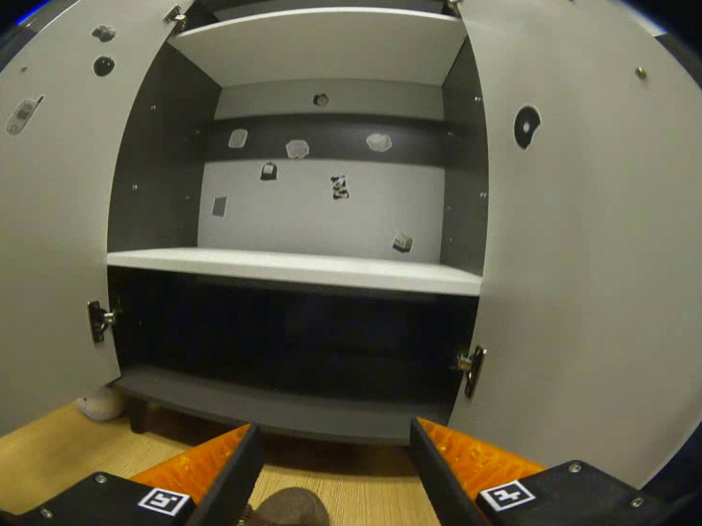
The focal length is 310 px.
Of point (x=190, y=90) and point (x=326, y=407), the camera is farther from point (x=190, y=90).
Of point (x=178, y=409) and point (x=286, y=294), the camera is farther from point (x=286, y=294).
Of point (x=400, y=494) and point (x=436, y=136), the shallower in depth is point (x=400, y=494).
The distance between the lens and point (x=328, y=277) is 30 cm.
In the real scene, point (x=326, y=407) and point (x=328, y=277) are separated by 20 cm, point to point.
